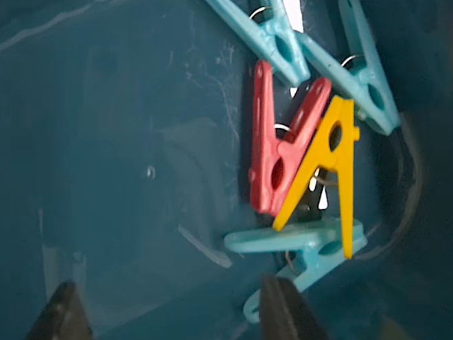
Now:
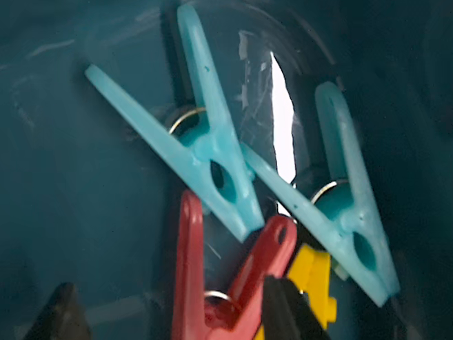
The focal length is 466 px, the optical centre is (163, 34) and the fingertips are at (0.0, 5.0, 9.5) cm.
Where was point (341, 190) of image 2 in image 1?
[359, 60]
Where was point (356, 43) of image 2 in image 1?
out of view
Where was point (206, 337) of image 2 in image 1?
[276, 146]
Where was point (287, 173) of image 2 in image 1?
[324, 49]
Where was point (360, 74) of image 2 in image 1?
out of view
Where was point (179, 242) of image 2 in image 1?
[256, 92]
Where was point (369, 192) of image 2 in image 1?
[377, 60]
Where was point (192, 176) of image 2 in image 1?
[263, 46]
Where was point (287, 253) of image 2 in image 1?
[325, 97]
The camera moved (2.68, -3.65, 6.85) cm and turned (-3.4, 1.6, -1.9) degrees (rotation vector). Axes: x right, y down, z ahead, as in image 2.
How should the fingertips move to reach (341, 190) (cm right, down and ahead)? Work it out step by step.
Same point in image 1: (359, 60)
Lens distortion: small
With the camera's turn undone = (359, 60) rotated by (3.4, -1.6, 1.9) degrees = (343, 38)
Parallax in y = 38 - 190 = -152 px
Pixels from centre = 38 - 34 = 4 px
Depth = (focal length × move down - pixels from centre × move ahead) / parallax = (466 × (-3.65) - 4 × 6.85) / (-152) = (-1700.9 - 27.4) / (-152) = -1728.3 / (-152) = 11.4 cm
Right of the camera ≈ 4.3 cm
Down from the camera ≈ 3.6 cm
From the fingertips = (right, down, depth) - fingertips = (4.3, 3.6, 11.4) - (0.0, 5.0, 9.5) = (4.3, -1.4, 1.9) cm
Would the fingertips close on that exact spot? no
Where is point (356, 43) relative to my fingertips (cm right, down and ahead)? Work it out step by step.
Same point in image 1: out of view, so can't triangulate
Depth ≈ 11.9 cm
Right of the camera = (x - centre x) × depth / focal length = (356 - 163) × 11.9 / 466 = 4.9 cm
Down from the camera = (y - centre y) × depth / focal length = (43 - 34) × 11.9 / 466 = 0.2 cm
From the fingertips = (right, down, depth) - fingertips = (4.9, 0.2, 11.9) - (0.0, 5.0, 9.5) = (4.9, -4.8, 2.4) cm
Would the fingertips close on that exact spot? no
